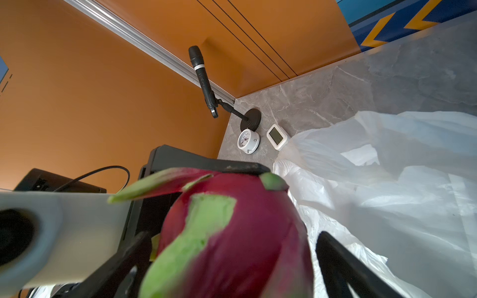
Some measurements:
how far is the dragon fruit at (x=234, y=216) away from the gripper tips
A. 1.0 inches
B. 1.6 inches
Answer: B
